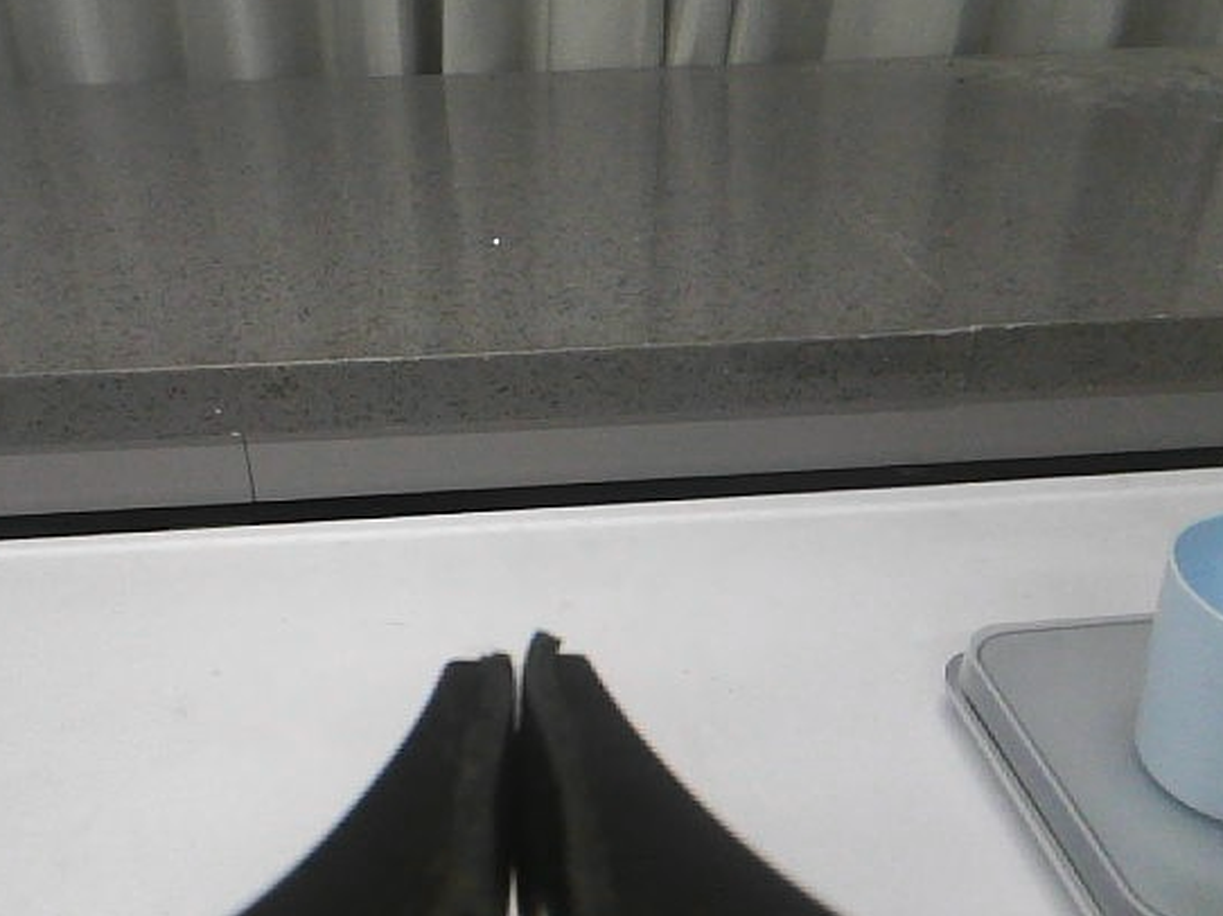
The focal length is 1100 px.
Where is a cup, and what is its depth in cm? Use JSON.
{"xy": [1185, 705], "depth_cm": 35.8}
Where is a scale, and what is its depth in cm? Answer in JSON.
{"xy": [1045, 691], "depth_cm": 42.4}
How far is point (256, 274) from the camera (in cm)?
64.7
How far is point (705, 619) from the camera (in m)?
0.522
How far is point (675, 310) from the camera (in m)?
0.591
